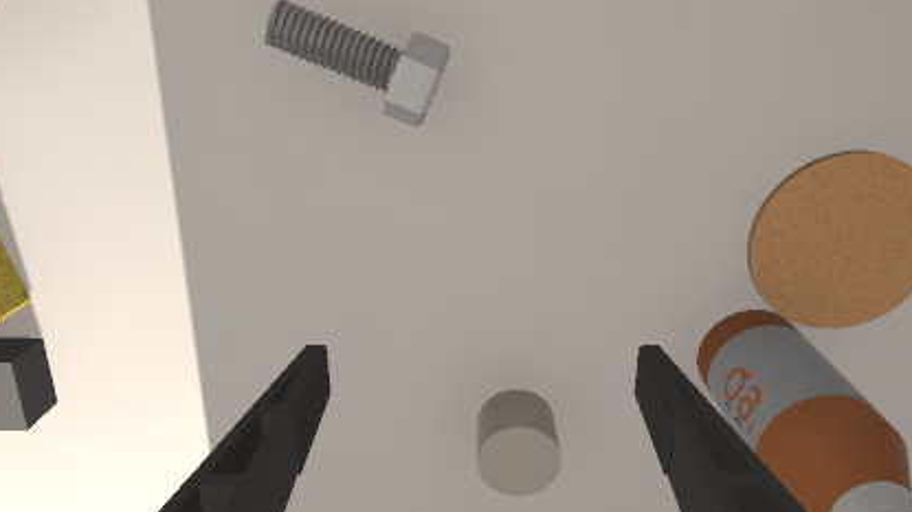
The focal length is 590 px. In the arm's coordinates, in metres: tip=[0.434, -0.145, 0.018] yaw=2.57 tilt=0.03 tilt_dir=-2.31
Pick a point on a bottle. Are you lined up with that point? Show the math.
Bottle: pixel (822, 444)
Going straight down, the gripper lands at: (481, 238)
Error right in the image ≈ 0.121 m
Error up in the image ≈ -0.046 m
Image right, in the arm's axes = (cos(yaw), sin(yaw)) = (cos(2.57), sin(2.57)) = (-0.841, 0.541)
Image up, in the arm's axes = (-sin(yaw), cos(yaw)) = (-0.541, -0.841)
Move = error right × image right + error up × image up = 0.121 × (-0.841, 0.541) + (-0.046) × (-0.541, -0.841) = (-0.077, 0.104) m
Goal = tip + move = (0.434, -0.145) + (-0.077, 0.104) = (0.357, -0.041) m
Distance to move = √((-0.077)² + 0.104²) = 0.129 m
Lined up (within 0.02 m)? 0.129 ≥ 0.02, so no
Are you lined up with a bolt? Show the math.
Bolt: pixel (363, 58)
Going straight down, the gripper lands at: (481, 238)
Error right in the image ≈ -0.046 m
Error up in the image ≈ 0.084 m
Image right, in the arm's axes = (cos(yaw), sin(yaw)) = (cos(2.57), sin(2.57)) = (-0.841, 0.541)
Image up, in the arm's axes = (-sin(yaw), cos(yaw)) = (-0.541, -0.841)
Move = error right × image right + error up × image up = -0.046 × (-0.841, 0.541) + 0.084 × (-0.541, -0.841) = (-0.007, -0.096) m
Goal = tip + move = (0.434, -0.145) + (-0.007, -0.096) = (0.427, -0.241) m
Distance to move = √((-0.007)² + (-0.096)²) = 0.096 m
Lined up (within 0.02 m)? 0.096 ≥ 0.02, so no
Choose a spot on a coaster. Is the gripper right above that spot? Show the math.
Coaster: pixel (844, 240)
Going straight down, the gripper lands at: (481, 238)
Error right in the image ≈ 0.167 m
Error up in the image ≈ 0.001 m
Image right, in the arm's axes = (cos(yaw), sin(yaw)) = (cos(2.57), sin(2.57)) = (-0.841, 0.541)
Image up, in the arm's axes = (-sin(yaw), cos(yaw)) = (-0.541, -0.841)
Move = error right × image right + error up × image up = 0.167 × (-0.841, 0.541) + 0.001 × (-0.541, -0.841) = (-0.141, 0.090) m
Goal = tip + move = (0.434, -0.145) + (-0.141, 0.090) = (0.293, -0.055) m
Distance to move = √((-0.141)² + 0.090²) = 0.167 m
Lined up (within 0.02 m)? 0.167 ≥ 0.02, so no
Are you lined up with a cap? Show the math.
Cap: pixel (517, 442)
Going straight down, the gripper lands at: (481, 238)
Error right in the image ≈ 0.017 m
Error up in the image ≈ -0.090 m
Image right, in the arm's axes = (cos(yaw), sin(yaw)) = (cos(2.57), sin(2.57)) = (-0.841, 0.541)
Image up, in the arm's axes = (-sin(yaw), cos(yaw)) = (-0.541, -0.841)
Move = error right × image right + error up × image up = 0.017 × (-0.841, 0.541) + (-0.090) × (-0.541, -0.841) = (0.034, 0.085) m
Goal = tip + move = (0.434, -0.145) + (0.034, 0.085) = (0.468, -0.060) m
Distance to move = √(0.034² + 0.085²) = 0.092 m
Lined up (within 0.02 m)? 0.092 ≥ 0.02, so no
